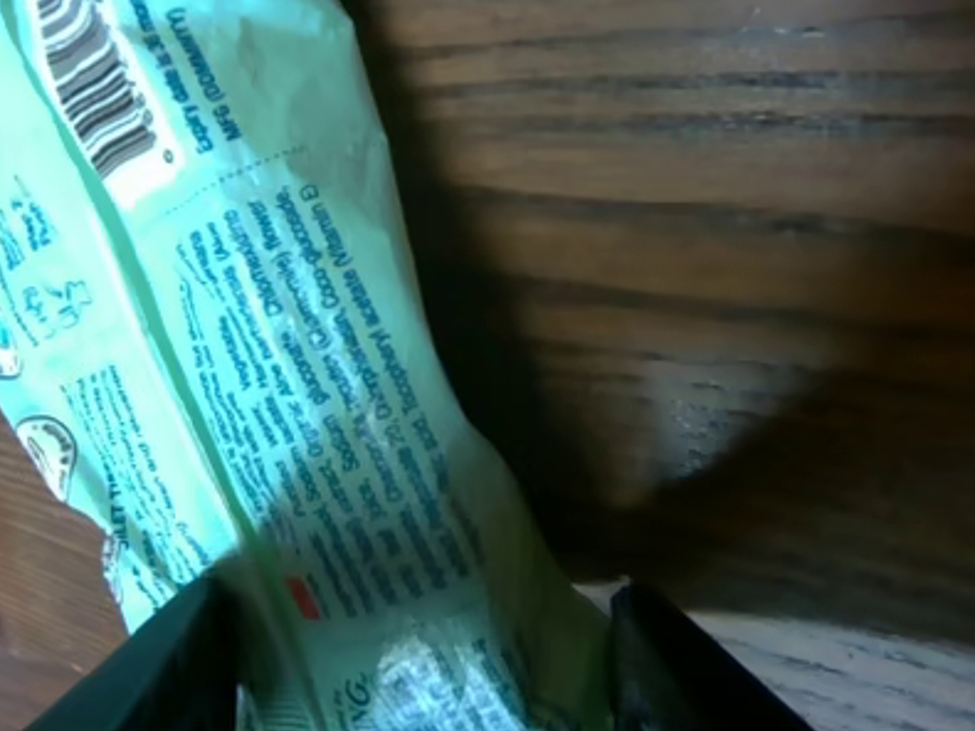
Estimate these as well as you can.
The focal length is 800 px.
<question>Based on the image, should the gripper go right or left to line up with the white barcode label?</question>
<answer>left</answer>
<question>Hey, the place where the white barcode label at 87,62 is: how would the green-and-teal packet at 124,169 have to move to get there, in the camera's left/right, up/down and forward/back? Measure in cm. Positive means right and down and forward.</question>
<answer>(-0.3, -1.0, -0.1)</answer>
